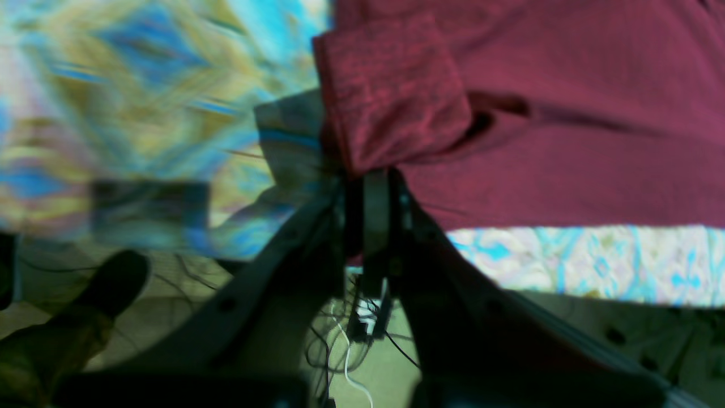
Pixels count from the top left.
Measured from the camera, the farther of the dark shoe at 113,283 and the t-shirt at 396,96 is the dark shoe.
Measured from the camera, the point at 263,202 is 15.7 cm away.
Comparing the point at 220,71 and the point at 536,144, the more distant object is the point at 536,144.
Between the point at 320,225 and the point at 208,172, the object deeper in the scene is the point at 208,172.
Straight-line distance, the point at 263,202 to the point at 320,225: 7.7 cm.
